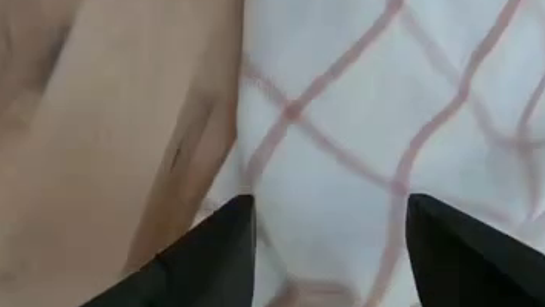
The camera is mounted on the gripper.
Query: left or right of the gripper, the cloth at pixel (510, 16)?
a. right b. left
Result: a. right
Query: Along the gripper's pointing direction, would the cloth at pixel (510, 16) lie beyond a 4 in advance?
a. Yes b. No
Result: a. Yes
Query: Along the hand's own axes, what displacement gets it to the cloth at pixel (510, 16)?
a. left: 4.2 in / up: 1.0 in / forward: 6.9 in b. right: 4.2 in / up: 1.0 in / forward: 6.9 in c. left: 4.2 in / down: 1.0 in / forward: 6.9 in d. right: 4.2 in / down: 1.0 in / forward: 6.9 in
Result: b. right: 4.2 in / up: 1.0 in / forward: 6.9 in
